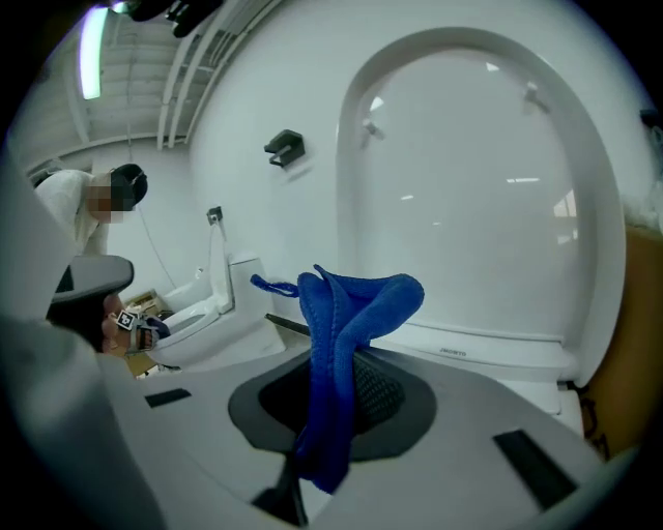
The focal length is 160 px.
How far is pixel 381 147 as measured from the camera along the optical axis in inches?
8.53

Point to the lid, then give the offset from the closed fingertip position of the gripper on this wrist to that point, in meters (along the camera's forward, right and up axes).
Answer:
(466, 197), offset (0.054, 0.181, 0.144)

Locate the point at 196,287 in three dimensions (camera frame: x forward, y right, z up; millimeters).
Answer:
(1522, -1686, -261)

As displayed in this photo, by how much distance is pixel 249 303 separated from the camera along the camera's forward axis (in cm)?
74.1

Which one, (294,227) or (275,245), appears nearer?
(294,227)

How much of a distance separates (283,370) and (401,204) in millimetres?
247

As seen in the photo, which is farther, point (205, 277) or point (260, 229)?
point (205, 277)

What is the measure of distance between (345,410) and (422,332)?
18.0 cm

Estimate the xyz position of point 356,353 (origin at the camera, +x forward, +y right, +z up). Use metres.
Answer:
(0.087, 0.013, -0.053)

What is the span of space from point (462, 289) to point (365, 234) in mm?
172

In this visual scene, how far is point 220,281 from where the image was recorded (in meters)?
0.734

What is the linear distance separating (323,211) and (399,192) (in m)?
0.481

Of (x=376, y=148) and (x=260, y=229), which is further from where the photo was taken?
(x=260, y=229)

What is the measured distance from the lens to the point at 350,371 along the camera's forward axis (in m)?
0.085

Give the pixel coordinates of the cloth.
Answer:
(348,312)

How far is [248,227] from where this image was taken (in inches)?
42.20

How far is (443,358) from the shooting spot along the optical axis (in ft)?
0.541

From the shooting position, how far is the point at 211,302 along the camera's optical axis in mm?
733

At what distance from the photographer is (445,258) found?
0.625 ft
